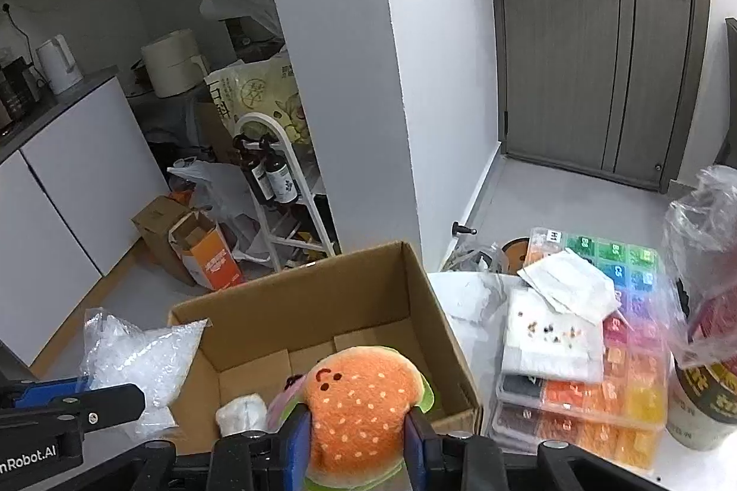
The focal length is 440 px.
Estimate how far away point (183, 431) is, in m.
0.290
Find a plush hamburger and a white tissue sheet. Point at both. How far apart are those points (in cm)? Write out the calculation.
Plush hamburger: at (361, 392), depth ≈ 14.0 cm
White tissue sheet: at (546, 343), depth ≈ 30.1 cm
Difference across the image ≈ 13.5 cm
Depth difference = 30.1 − 14.0 = 16.1 cm
Distance = √(difference across the image² + depth difference²) = √(13.5² + 16.1²) = 21.0 cm
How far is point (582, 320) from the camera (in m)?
0.305
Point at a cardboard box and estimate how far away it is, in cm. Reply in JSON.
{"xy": [272, 327], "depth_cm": 37.8}
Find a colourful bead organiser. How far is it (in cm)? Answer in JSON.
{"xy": [614, 418], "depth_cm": 26.1}
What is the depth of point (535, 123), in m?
1.623
